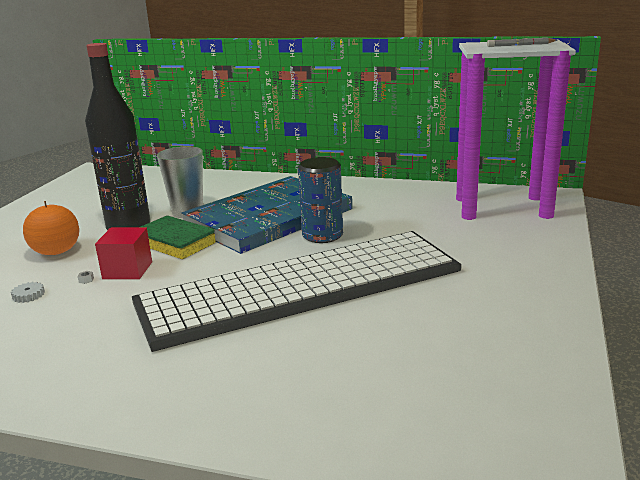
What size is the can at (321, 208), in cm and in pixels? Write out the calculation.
Actual span ≈ 13.1 cm
Edges: (318, 157), (323, 242)
Span in the image = √((323 - 318)² + (242 - 157)²) = 85 px
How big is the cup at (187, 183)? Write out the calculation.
Actual span ≈ 11.4 cm
Edges: (178, 147), (194, 207)
Span in the image = √((194 - 178)² + (207 - 147)²) = 62 px
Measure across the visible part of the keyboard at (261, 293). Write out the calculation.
Actual span ≈ 42.8 cm
Edges: (141, 324), (439, 249)
Span in the image = √((439 - 141)² + (324 - 249)²) = 307 px
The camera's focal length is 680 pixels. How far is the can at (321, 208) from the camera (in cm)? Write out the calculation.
Distance = focal length × actual span / span in the image = 680 × 13.1 / 85 = 104.8 cm
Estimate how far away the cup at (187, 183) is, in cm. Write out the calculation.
Distance = focal length × actual span / span in the image = 680 × 11.4 / 62 = 125.0 cm
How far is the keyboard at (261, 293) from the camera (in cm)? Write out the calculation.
Distance = focal length × actual span / span in the image = 680 × 42.8 / 307 = 94.8 cm
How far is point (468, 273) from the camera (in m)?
0.95
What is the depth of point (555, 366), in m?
0.74
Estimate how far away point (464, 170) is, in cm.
109.1
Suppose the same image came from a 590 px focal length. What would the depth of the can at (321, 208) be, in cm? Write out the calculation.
Distance = focal length × actual span / span in the image = 590 × 13.1 / 85 = 90.9 cm
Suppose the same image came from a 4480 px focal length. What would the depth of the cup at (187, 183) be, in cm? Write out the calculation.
Distance = focal length × actual span / span in the image = 4480 × 11.4 / 62 = 823.7 cm
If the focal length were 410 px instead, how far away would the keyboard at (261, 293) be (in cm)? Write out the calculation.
Distance = focal length × actual span / span in the image = 410 × 42.8 / 307 = 57.2 cm
